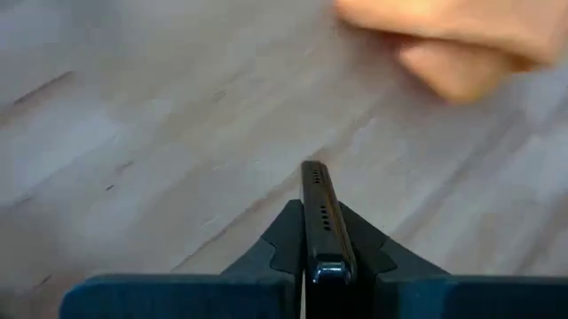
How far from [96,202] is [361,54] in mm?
210

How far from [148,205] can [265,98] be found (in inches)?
4.05

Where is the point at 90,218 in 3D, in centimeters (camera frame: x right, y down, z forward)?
(-11.5, 3.3, 16.8)

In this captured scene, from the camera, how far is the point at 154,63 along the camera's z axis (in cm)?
18.1

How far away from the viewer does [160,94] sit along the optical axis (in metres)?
0.181

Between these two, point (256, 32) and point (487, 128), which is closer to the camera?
point (256, 32)

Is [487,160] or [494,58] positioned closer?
[494,58]

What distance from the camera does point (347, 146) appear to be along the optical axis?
21.7cm

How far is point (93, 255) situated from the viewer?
16.8cm

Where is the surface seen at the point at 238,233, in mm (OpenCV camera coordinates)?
(-32, 48, 192)

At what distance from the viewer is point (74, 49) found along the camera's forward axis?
168 millimetres

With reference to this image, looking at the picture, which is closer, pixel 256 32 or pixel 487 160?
pixel 256 32

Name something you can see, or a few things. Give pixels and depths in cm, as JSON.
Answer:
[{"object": "thin black phone", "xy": [317, 222], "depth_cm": 7.8}]

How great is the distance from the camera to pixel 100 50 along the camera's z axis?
0.172 meters

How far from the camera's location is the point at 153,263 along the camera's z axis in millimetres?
177

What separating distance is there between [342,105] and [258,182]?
0.086 meters

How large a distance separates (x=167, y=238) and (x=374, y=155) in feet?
0.520

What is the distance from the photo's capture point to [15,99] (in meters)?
0.159
